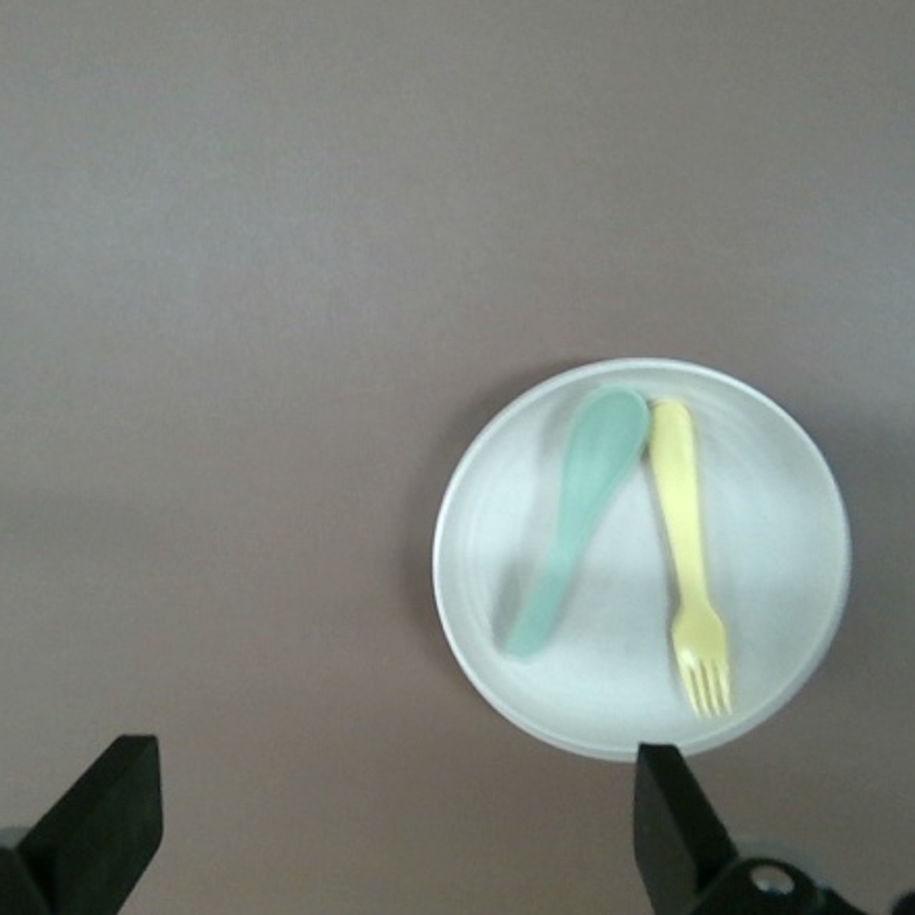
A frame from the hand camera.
The depth of the spoon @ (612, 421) is 0.385 m.
For alignment with the round off-white plate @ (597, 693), the direction of travel is right.
The Euclidean distance from the gripper fingertips to the pale yellow fork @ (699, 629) is 0.283 m.
I need to move sideways to line up with the spoon, and the move is 0.088 m right.
The gripper's remaining advance to be level with the round off-white plate is 0.254 m.
In the gripper's frame, the spoon sits relative to its pointing line, up or down, at 0.072 m up.
